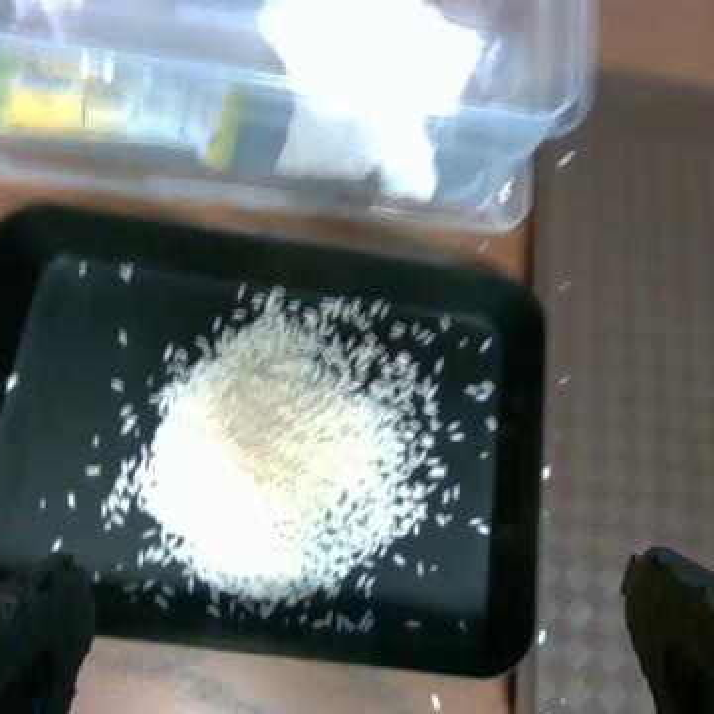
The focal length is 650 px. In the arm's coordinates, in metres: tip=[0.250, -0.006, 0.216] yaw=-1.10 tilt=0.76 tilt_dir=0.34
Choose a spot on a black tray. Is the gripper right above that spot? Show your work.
Black tray: pixel (6, 447)
Going straight down, the gripper lands at: (292, 565)
Error right in the picture ≈ -0.139 m
Error up in the picture ≈ 0.053 m
Picture right, in the arm's axes = (cos(yaw), sin(yaw)) = (cos(-1.10), sin(-1.10)) = (0.454, -0.891)
Picture up, in the arm's axes = (-sin(yaw), cos(yaw)) = (0.891, 0.454)
Move = error right × picture right + error up × picture up = -0.139 × (0.454, -0.891) + 0.053 × (0.891, 0.454) = (-0.016, 0.148) m
Goal = tip + move = (0.250, -0.006) + (-0.016, 0.148) = (0.234, 0.142) m
Distance to move = √((-0.016)² + 0.148²) = 0.149 m
Lined up (within 0.02 m)? 0.149 ≥ 0.02, so no
